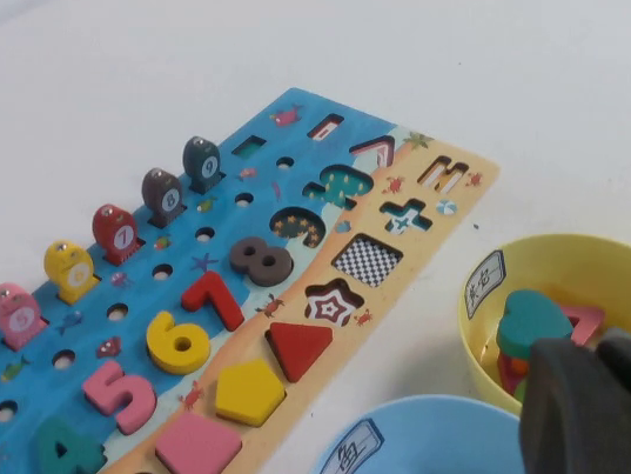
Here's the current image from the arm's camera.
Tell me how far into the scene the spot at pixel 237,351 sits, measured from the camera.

About 39.8 cm.

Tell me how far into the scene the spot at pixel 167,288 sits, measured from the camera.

About 43.6 cm.

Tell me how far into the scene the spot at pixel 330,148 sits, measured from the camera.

About 52.6 cm.

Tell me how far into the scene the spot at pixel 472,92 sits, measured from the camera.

About 56.7 cm.

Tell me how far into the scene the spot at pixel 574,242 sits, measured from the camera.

About 37.4 cm.

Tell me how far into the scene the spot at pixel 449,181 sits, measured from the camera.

About 49.0 cm.

